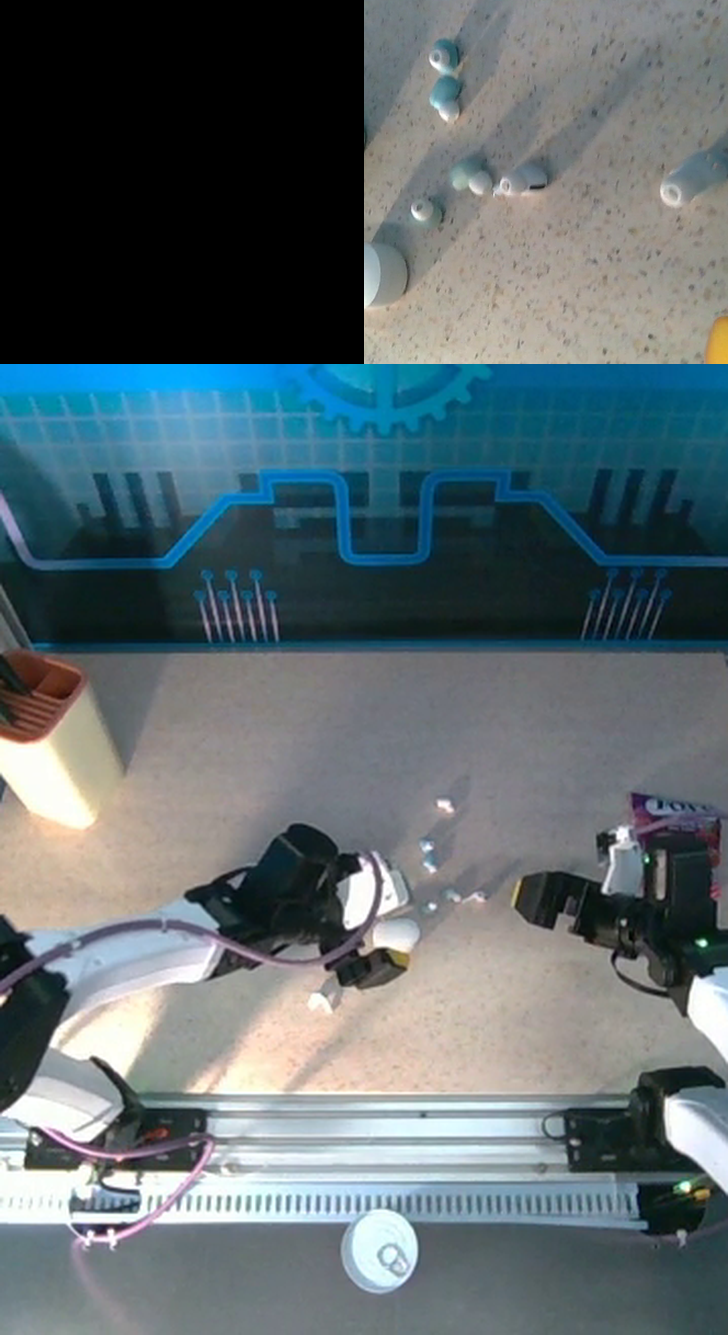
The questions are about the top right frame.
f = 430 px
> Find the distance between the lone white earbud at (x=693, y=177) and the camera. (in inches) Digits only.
6.1
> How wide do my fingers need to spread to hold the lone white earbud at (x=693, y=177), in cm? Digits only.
1.3
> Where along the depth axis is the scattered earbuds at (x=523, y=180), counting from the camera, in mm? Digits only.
203
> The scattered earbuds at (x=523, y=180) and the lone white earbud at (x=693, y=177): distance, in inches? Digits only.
3.0
